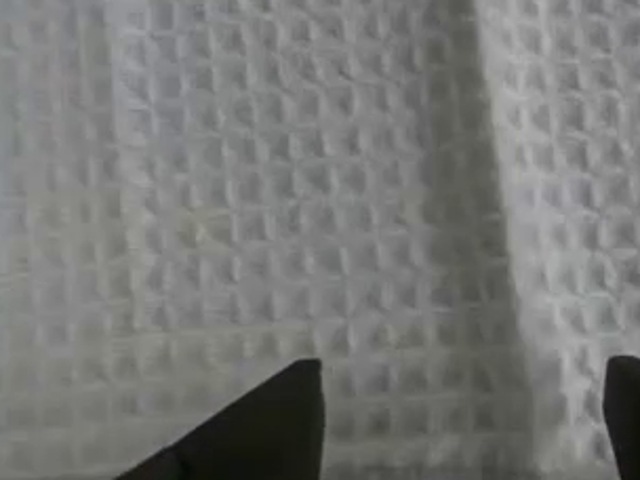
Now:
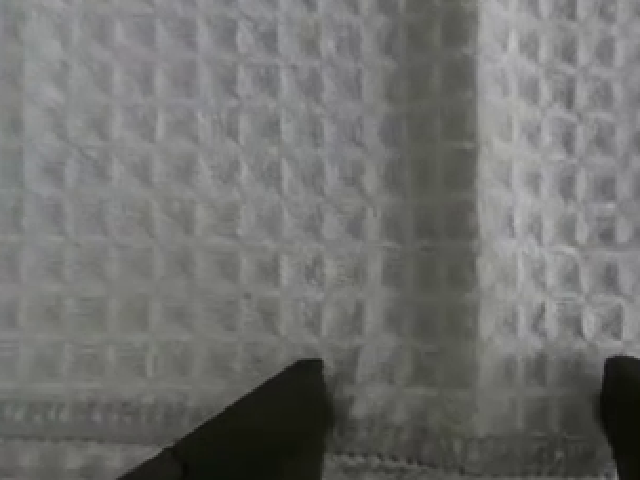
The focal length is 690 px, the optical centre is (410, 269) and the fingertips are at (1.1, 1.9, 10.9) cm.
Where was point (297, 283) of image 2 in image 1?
[364, 350]
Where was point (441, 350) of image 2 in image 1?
[497, 399]
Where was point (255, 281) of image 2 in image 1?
[329, 353]
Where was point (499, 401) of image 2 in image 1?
[556, 437]
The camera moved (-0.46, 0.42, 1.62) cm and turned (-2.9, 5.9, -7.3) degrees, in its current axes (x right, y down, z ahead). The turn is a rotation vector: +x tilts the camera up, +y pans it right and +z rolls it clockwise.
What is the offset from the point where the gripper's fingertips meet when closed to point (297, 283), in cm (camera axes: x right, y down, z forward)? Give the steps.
Same point in image 1: (364, 350)
Lens distortion: small
With the camera's turn undone = (364, 350) rotated by (2.9, -5.9, 7.3) degrees = (285, 305)
Disparity in y = 305 - 283 = 22 px
Pixels from centre = 305 - 269 = 36 px
Depth = (focal length × move down - pixels from centre × move ahead) / disparity = (690 × 0.42 - 36 × 1.62) / 22 = (289.8 - 58.32) / 22 = 231.48 / 22 = 10.5 cm
Right of the camera = (x - centre x) × depth / focal length = (297 - 410) × 10.5 / 690 = -1.7 cm
Down from the camera = (y - centre y) × depth / focal length = (283 - 269) × 10.5 / 690 = 0.2 cm
From the fingertips = (right, down, depth) - fingertips = (-1.7, 0.2, 10.5) - (1.1, 1.9, 10.9) = (-2.8, -1.7, -0.4) cm
Between the fingers? maybe
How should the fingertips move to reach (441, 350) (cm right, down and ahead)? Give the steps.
Same point in image 1: (497, 399)
Lens distortion: small
With the camera's turn undone = (497, 399) rotated by (2.9, -5.9, 7.3) degrees = (411, 368)
Disparity in x = 411 - 441 = -30 px
Pixels from centre = 411 - 410 = 1 px
Depth = (focal length × move right - pixels from centre × move ahead) / disparity = (690 × (-0.46) - 1 × 1.62) / (-30) = (-317.4 - 1.62) / (-30) = -319.02 / (-30) = 10.6 cm
Right of the camera = (x - centre x) × depth / focal length = (441 - 410) × 10.6 / 690 = 0.5 cm
Down from the camera = (y - centre y) × depth / focal length = (350 - 269) × 10.6 / 690 = 1.2 cm
From the fingertips = (right, down, depth) - fingertips = (0.5, 1.2, 10.6) - (1.1, 1.9, 10.9) = (-0.6, -0.7, -0.3) cm
Between the fingers? yes
